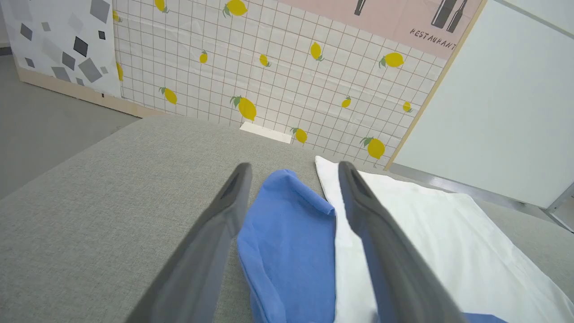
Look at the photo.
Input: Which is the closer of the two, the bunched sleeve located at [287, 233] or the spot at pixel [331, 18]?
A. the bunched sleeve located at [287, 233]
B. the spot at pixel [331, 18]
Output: A
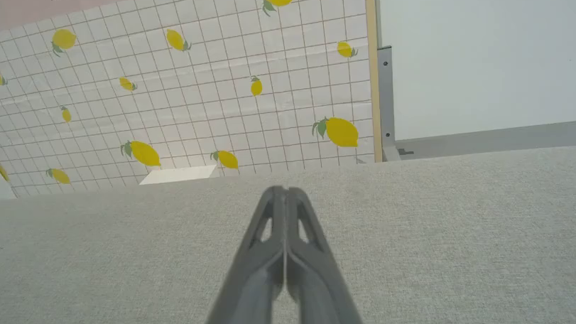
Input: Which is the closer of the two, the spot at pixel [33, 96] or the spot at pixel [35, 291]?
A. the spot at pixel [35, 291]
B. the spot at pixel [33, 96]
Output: A
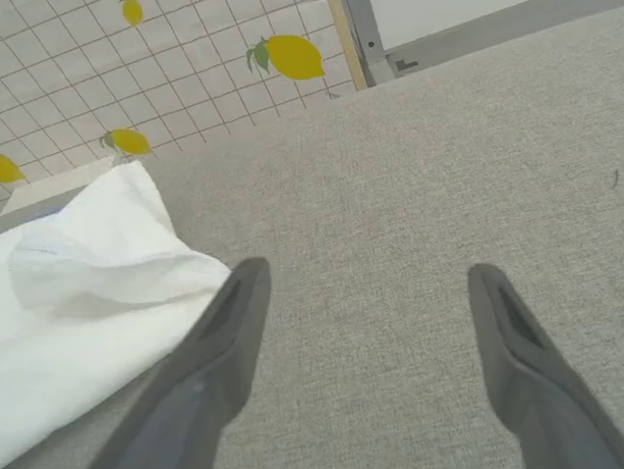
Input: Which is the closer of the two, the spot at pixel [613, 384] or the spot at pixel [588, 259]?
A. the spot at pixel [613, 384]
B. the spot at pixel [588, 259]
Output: A
